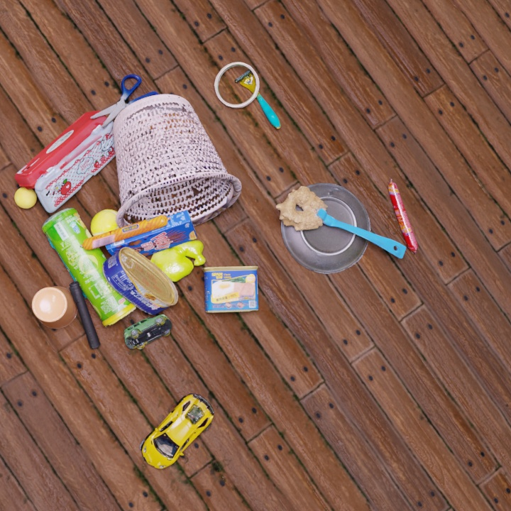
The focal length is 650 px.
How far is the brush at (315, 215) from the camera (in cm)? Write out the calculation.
Edges: (278, 203), (403, 257)
Physical size across the line of sight ≈ 25.4 cm
Size in pixels = √((403 − 278)² + (257 − 203)²) = 136 px
Distance = focal length × physical size ÷ size in pixels = 650 × 25.4 ÷ 136 = 121.4 cm
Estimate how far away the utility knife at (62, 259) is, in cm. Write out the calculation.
Edges: (45, 232), (84, 298)
Physical size across the line of sight ≈ 14.3 cm
Size in pixels = √((84 − 45)² + (298 − 232)²) = 77 px
Distance = focal length × physical size ÷ size in pixels = 650 × 14.3 ÷ 77 = 120.7 cm
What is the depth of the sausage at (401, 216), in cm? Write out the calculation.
Edges: (389, 180), (414, 252)
Physical size across the line of sight ≈ 14.9 cm
Size in pixels = √((414 − 389)² + (252 − 180)²) = 76 px
Distance = focal length × physical size ÷ size in pixels = 650 × 14.9 ÷ 76 = 127.4 cm
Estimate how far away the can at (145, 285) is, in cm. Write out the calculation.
Edges: (111, 255), (170, 306)
Physical size across the line of sight ≈ 13.9 cm
Size in pixels = √((170 − 111)² + (306 − 255)²) = 78 px
Distance = focal length × physical size ÷ size in pixels = 650 × 13.9 ÷ 78 = 115.8 cm
